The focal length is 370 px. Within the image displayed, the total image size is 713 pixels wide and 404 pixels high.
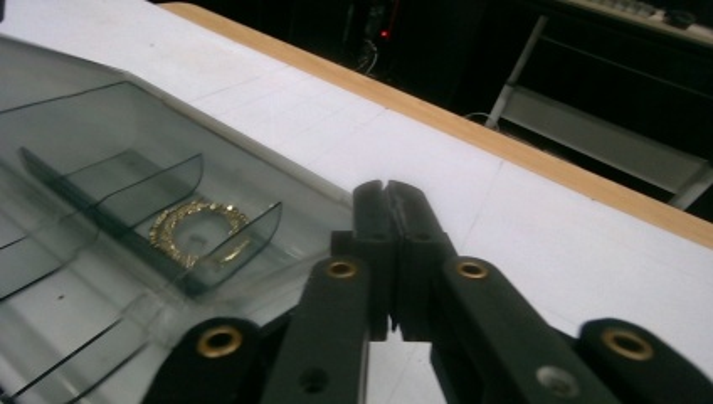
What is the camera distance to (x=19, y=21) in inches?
13.48

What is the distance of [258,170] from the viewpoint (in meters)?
0.188

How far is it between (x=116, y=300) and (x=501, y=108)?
1.561 m

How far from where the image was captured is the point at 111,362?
13.9cm

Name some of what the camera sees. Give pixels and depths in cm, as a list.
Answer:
- box wall (84, 101): 19.5 cm
- gold coil (197, 228): 19.6 cm

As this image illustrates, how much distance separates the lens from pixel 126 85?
20.8cm

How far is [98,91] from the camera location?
19.8cm

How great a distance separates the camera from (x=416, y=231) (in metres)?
0.084

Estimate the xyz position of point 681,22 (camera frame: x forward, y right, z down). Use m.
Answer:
(0.915, 0.819, -0.450)

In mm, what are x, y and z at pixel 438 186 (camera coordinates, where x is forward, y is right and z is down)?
(277, 62, -12)

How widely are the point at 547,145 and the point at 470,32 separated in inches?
22.98

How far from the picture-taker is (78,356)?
138 millimetres

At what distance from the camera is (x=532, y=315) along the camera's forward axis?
0.194 ft

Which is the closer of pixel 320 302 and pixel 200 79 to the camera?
pixel 320 302

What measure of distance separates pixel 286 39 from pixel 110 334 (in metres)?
1.414

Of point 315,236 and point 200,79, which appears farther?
point 200,79

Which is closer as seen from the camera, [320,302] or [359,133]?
[320,302]

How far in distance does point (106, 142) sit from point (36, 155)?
35mm
